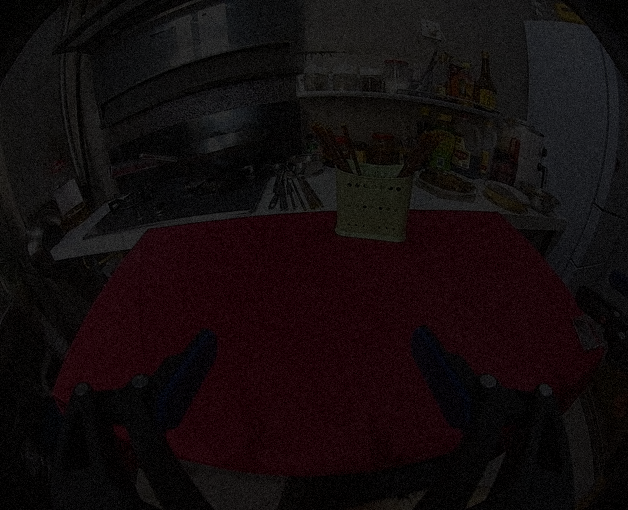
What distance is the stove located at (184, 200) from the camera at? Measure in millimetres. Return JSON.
{"answer_mm": 673}

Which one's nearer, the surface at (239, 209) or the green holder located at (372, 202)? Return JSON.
{"answer": "green holder located at (372, 202)"}

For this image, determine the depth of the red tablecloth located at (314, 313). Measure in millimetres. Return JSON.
{"answer_mm": 327}

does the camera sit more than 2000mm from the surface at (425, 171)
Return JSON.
{"answer": false}

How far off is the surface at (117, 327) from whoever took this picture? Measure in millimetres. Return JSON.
{"answer_mm": 301}

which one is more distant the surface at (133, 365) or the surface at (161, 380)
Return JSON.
{"answer": "surface at (133, 365)"}

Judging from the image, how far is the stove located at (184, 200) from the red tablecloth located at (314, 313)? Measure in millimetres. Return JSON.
{"answer_mm": 603}

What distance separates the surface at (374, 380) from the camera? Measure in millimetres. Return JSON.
{"answer_mm": 246}

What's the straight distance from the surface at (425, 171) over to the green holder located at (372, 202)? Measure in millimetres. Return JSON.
{"answer_mm": 441}

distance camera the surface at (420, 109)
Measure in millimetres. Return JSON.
{"answer_mm": 737}

